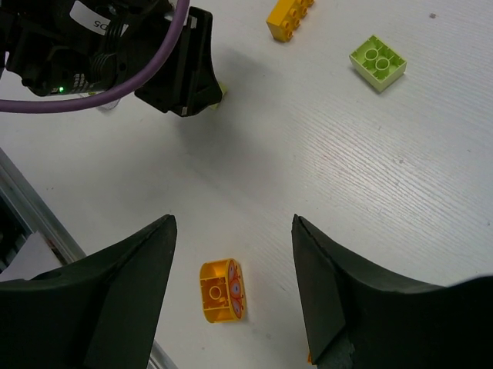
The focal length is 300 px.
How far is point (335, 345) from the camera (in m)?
0.080
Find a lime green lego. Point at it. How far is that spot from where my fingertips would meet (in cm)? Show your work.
Where the fingertips would meet: pixel (233, 222), depth ≈ 14.9 cm
Lime green lego: pixel (380, 65), depth ≈ 30.8 cm
Forward = object depth − fingertip depth = 30.8 − 14.9 = 15.9 cm
Right of the fingertips ≈ 14.5 cm
Down from the fingertips ≈ -14.4 cm
Straight-line distance = √(forward² + right² + down²) = √(15.9² + 14.5² + (-14.4)²) = 25.9 cm
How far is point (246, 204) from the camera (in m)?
0.353
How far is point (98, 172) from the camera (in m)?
0.449
